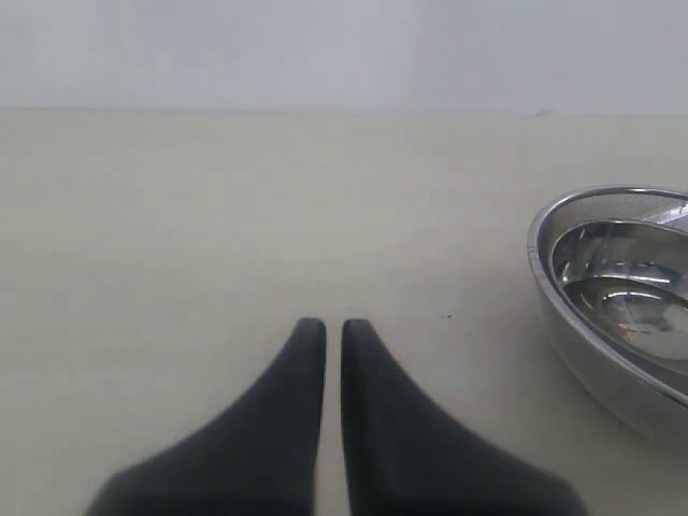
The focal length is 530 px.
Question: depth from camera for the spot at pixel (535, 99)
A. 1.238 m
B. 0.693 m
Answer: B. 0.693 m

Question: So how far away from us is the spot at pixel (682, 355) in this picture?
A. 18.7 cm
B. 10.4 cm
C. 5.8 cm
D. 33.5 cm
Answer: D. 33.5 cm

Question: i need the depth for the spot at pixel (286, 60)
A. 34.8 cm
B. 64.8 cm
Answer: B. 64.8 cm

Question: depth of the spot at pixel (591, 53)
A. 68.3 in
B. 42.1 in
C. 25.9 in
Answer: C. 25.9 in

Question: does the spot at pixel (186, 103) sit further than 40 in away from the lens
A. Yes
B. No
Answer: B. No

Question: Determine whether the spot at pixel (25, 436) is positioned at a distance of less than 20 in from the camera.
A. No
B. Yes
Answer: B. Yes

